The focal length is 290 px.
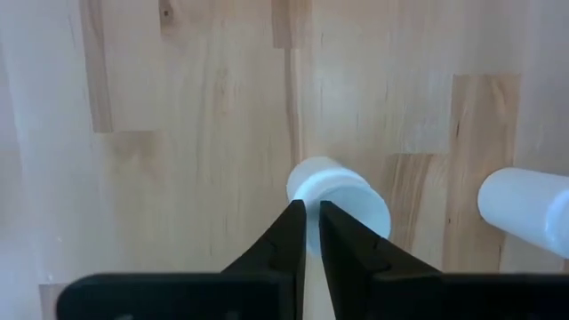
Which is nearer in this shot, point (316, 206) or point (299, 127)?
point (316, 206)

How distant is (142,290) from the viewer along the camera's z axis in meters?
0.04

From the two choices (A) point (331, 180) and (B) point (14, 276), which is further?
(B) point (14, 276)

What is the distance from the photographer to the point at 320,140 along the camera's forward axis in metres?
0.18

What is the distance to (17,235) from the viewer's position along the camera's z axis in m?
0.18

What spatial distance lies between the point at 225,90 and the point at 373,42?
9.3cm

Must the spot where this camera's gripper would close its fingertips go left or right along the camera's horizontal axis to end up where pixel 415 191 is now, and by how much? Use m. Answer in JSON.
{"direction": "right", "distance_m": 0.074}

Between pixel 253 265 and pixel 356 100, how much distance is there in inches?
5.49

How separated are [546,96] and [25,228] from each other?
341 millimetres

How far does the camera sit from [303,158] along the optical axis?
18.0cm

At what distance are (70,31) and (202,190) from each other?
4.66 inches

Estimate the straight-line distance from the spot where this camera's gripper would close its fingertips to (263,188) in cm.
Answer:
7.7

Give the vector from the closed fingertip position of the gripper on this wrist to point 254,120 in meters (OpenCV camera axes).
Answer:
(-0.030, -0.045, 0.066)

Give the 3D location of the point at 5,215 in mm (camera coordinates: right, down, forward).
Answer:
(-176, 33, 178)

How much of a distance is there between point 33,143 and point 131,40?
0.285ft

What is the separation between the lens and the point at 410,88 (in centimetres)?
17.6

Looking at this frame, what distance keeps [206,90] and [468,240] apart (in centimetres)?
19.8

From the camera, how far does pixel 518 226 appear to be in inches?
6.17

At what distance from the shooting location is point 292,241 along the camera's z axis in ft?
0.24

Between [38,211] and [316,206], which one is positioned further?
[38,211]

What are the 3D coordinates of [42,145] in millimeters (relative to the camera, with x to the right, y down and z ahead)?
(-148, -11, 173)

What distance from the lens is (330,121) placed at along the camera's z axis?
0.582ft

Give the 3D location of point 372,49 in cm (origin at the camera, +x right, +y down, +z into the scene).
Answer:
(5.1, -6.8, 17.2)

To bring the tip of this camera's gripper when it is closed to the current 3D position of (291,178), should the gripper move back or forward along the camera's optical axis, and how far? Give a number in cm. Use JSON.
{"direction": "forward", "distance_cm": 6.3}

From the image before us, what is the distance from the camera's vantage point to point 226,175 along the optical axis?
0.18 m
